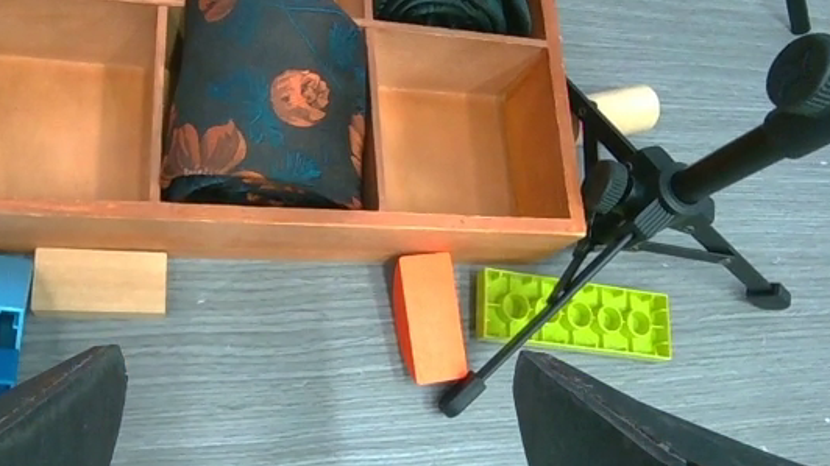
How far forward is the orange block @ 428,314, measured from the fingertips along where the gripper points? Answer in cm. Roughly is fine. Roughly 9 cm
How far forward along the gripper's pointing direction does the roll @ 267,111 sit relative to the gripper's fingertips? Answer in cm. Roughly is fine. Roughly 10 cm
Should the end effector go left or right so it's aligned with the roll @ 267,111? Left
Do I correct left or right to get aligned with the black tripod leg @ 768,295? Right
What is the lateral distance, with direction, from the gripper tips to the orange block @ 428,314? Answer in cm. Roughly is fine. Right 5 cm
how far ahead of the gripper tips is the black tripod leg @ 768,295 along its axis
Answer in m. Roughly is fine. Roughly 0.13 m
